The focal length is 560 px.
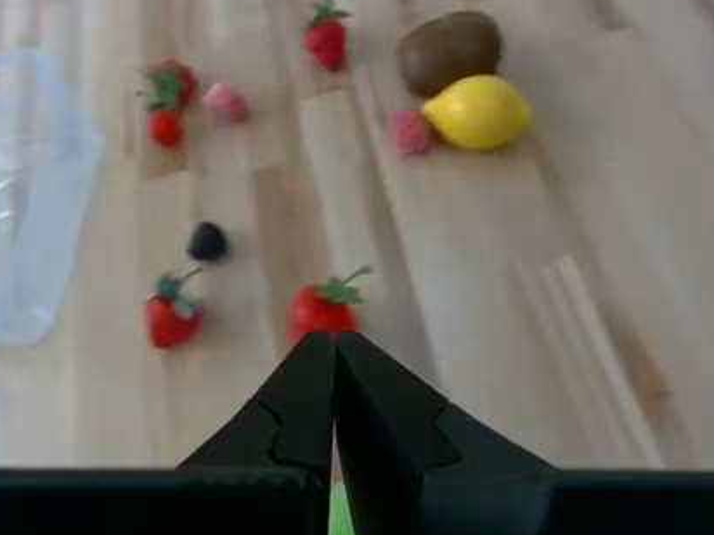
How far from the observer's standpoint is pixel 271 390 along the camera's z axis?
3.03 inches

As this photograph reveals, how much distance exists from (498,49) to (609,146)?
0.086 meters

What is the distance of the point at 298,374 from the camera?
0.082m

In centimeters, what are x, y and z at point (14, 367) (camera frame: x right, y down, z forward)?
(-22.1, 6.5, 33.9)

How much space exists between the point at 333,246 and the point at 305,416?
0.274 m

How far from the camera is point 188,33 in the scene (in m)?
0.442

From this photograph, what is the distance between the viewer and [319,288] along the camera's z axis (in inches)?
12.01

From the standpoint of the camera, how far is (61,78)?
1.461 feet

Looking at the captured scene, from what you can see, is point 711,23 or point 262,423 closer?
point 262,423

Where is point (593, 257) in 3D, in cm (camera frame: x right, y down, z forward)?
(12.5, -0.6, 31.6)

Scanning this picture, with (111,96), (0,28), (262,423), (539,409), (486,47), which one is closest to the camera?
(262,423)

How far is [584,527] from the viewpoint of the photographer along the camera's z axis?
0.038 meters

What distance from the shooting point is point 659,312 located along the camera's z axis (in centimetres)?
29.9

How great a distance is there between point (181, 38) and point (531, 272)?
12.89 inches

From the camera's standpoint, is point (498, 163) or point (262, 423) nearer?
point (262, 423)

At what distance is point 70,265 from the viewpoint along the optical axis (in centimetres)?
36.5

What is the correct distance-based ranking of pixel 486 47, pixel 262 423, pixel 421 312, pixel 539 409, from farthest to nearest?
pixel 486 47
pixel 421 312
pixel 539 409
pixel 262 423

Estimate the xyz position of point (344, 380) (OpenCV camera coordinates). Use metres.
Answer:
(-0.002, 0.017, 0.087)

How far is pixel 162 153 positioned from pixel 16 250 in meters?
0.127

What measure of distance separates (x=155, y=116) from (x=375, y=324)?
0.222m

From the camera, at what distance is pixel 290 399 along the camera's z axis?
74 millimetres

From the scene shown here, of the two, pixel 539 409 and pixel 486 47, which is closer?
pixel 539 409

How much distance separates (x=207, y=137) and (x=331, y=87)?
0.314 ft
